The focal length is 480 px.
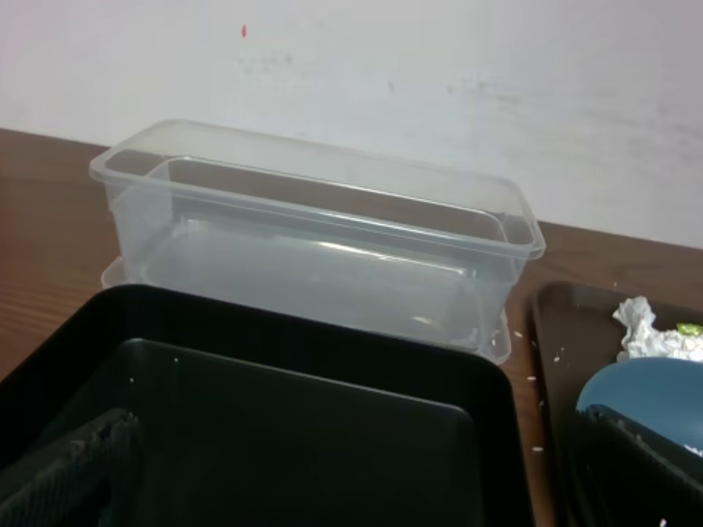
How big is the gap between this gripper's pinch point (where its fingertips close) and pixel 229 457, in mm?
201

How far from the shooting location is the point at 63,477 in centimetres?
7.1

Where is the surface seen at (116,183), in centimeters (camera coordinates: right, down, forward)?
(-16.3, -5.5, 33.0)

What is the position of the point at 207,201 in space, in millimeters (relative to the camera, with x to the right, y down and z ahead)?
(-103, -44, 339)

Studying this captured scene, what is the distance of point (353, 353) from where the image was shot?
317 mm

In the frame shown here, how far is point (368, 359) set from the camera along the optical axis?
317mm

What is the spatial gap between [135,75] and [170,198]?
0.301m

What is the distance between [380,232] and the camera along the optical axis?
333 mm

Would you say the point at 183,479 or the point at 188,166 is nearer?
the point at 183,479

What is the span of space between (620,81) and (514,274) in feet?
1.140

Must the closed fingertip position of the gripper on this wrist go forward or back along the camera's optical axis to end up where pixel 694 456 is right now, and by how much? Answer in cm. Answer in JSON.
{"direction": "back", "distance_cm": 2.5}

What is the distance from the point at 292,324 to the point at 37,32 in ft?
1.643

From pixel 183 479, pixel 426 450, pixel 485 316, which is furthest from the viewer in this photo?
pixel 485 316

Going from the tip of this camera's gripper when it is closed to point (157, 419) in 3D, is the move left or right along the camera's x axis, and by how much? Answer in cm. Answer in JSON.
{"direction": "left", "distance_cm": 11.6}

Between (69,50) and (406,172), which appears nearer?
(406,172)

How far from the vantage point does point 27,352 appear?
312 mm

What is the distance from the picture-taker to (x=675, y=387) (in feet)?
1.045

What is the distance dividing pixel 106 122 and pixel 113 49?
9.1 centimetres

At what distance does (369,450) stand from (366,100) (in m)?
0.409

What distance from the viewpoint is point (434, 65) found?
1.751 ft

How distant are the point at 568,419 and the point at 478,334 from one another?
0.086 metres

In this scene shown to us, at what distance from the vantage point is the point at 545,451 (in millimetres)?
296

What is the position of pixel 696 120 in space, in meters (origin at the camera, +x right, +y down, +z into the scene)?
(0.401, -0.166, 0.545)

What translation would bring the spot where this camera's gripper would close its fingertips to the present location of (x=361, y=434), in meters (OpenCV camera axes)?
(0.006, 0.071, 0.198)

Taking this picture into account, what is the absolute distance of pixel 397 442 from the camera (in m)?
0.291

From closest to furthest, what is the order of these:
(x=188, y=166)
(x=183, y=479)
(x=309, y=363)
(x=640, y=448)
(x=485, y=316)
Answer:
(x=640, y=448) < (x=183, y=479) < (x=309, y=363) < (x=485, y=316) < (x=188, y=166)

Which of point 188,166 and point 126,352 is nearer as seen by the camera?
point 126,352
